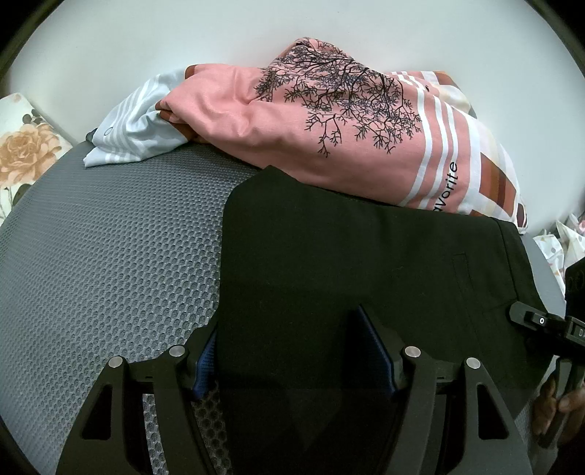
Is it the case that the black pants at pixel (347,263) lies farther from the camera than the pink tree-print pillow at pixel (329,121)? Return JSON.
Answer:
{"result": false}
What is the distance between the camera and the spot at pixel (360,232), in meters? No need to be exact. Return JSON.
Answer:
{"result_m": 0.16}
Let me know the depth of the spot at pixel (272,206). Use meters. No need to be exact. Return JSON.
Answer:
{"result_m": 0.14}
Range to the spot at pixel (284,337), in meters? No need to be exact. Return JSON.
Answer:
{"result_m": 0.10}
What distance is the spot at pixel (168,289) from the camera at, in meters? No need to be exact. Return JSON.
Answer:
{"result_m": 0.13}
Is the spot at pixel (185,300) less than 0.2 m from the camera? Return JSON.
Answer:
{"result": true}
